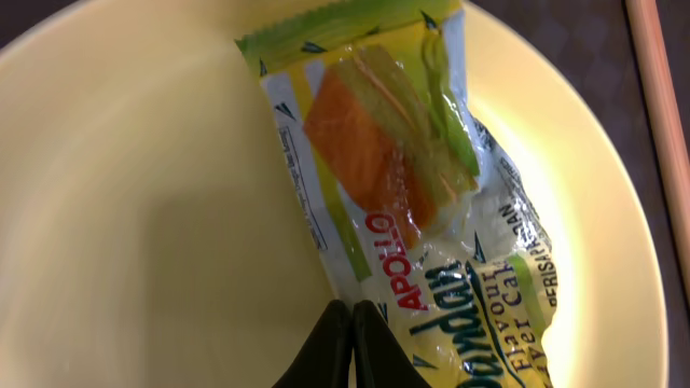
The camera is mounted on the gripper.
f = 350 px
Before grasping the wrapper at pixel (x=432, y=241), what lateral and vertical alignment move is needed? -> right 2.2 centimetres, up 2.3 centimetres
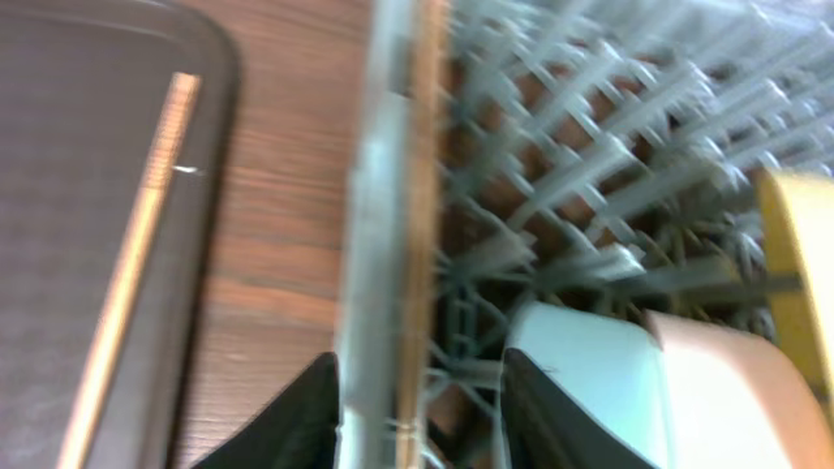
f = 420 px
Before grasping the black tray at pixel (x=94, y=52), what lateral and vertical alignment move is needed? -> left 18.6 centimetres, up 6.5 centimetres
